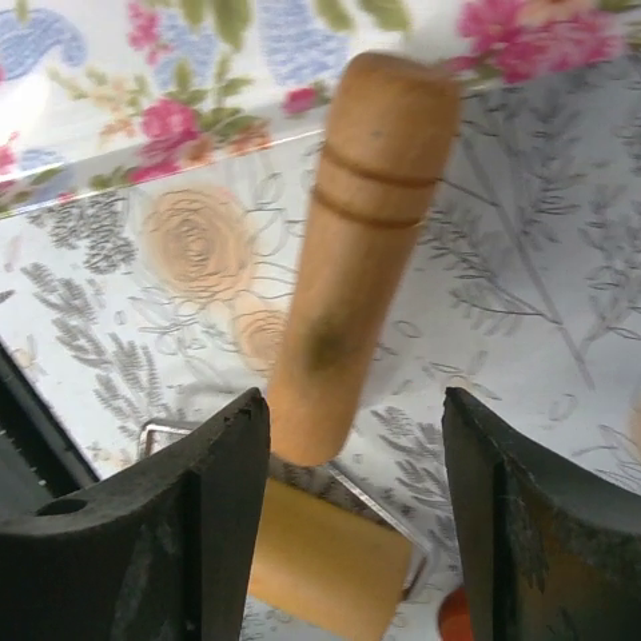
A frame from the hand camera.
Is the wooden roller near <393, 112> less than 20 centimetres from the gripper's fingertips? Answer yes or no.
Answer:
yes
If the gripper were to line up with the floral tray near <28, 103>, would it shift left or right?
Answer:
I'd say left.
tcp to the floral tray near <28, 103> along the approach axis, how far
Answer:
Close to 9.1 centimetres.
